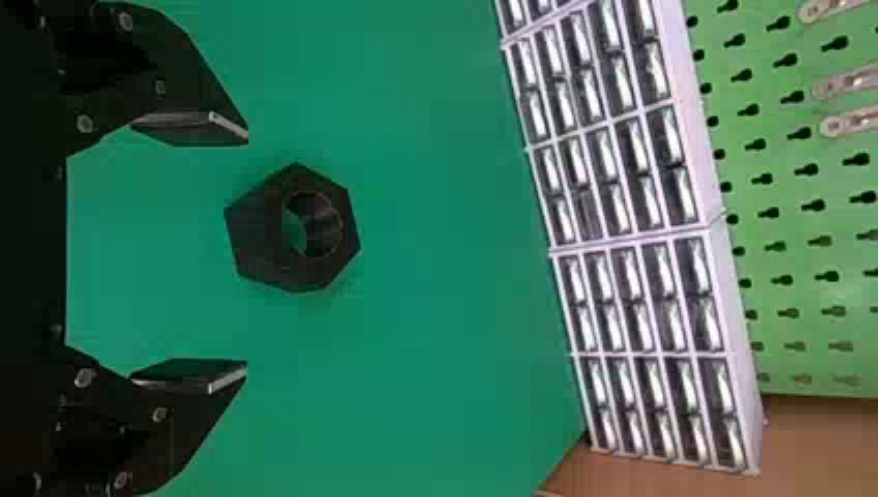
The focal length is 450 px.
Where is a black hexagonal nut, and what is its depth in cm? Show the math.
Pixel: (297, 195)
Opposite edges: (231, 245), (352, 215)
Size in pixels = sqrt((352 - 231)^2 + (245 - 215)^2) = 125 px
True size ≈ 9.3 cm
Distance from the camera = focal length * true size / size in pixels = 450 * 9.3 / 125 = 33.5 cm
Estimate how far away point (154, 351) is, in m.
0.289
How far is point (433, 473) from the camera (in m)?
0.454
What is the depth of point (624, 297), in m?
0.635
